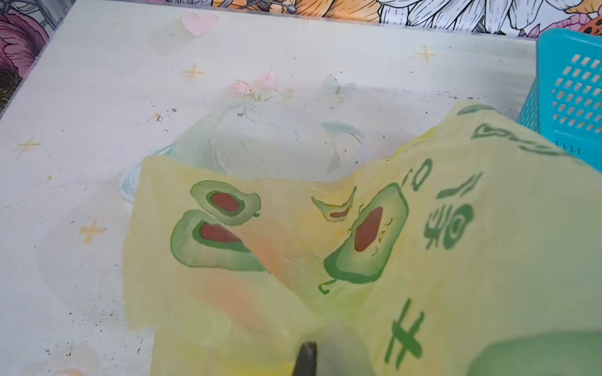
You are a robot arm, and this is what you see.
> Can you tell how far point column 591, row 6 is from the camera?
456mm.
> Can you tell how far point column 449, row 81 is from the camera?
440mm.
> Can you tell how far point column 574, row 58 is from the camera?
340mm.
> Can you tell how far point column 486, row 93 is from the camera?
429mm.
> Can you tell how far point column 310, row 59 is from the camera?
455mm.
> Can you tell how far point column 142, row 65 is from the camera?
444mm.
